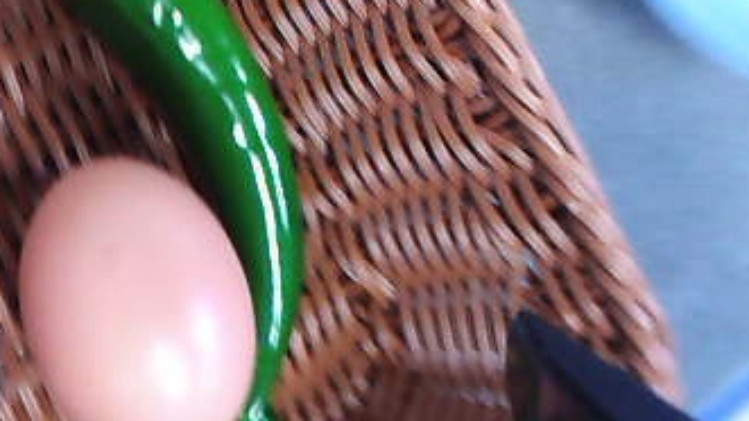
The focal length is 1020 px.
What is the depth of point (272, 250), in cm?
22.3
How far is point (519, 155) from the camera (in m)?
0.23
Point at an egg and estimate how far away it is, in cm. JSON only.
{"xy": [136, 311], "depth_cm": 19.1}
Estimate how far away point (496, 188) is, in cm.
23.0
